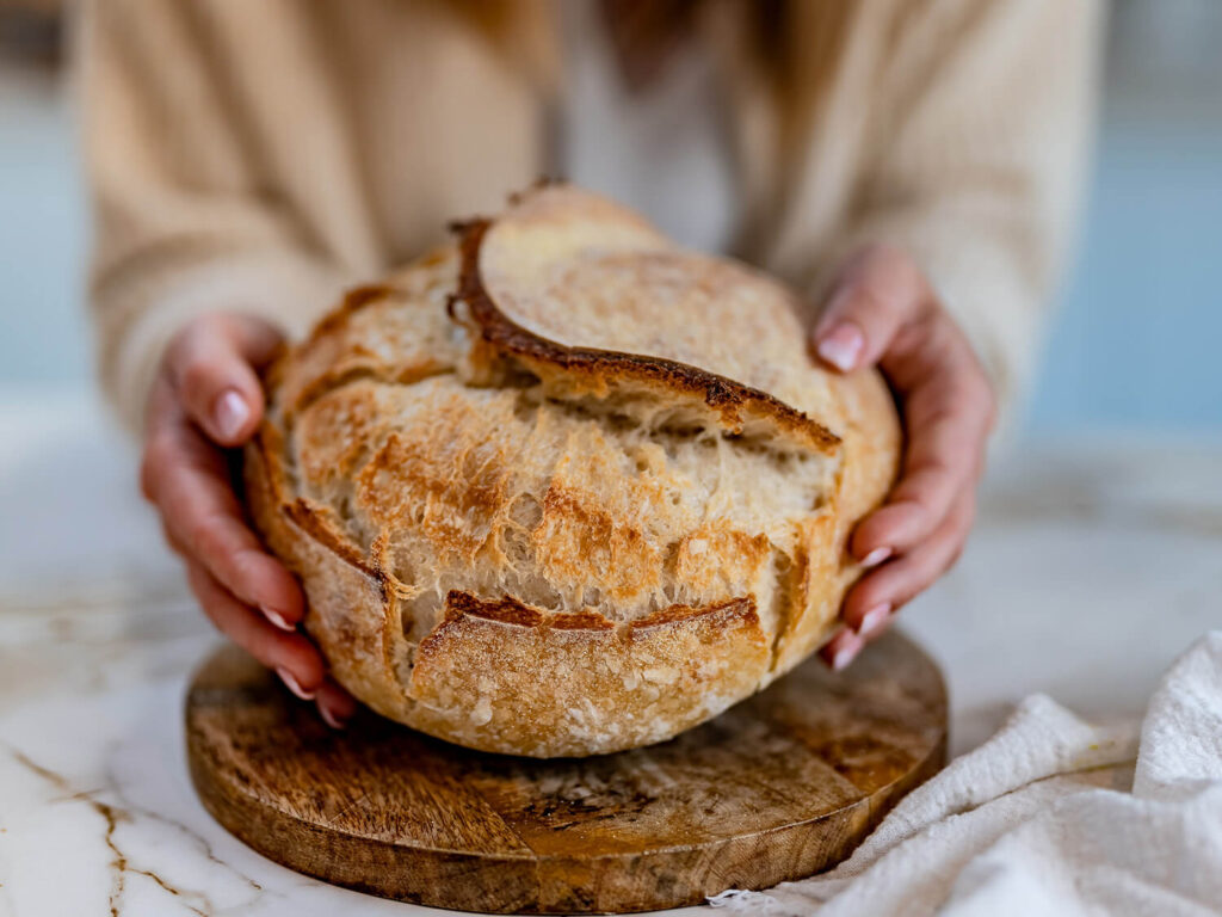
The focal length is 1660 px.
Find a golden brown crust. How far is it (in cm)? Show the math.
Pixel: (559, 497)
Edges: (246, 472), (871, 506)
Apparent size = √((871 − 246)² + (506 − 472)²) = 626 px
Real size ≈ 21.0 cm
Distance from the camera = focal length × real size ÷ apparent size = 1660 × 21.0 ÷ 626 = 55.7 cm
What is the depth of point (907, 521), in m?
0.588
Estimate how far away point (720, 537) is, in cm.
54.6
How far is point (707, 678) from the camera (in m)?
0.551
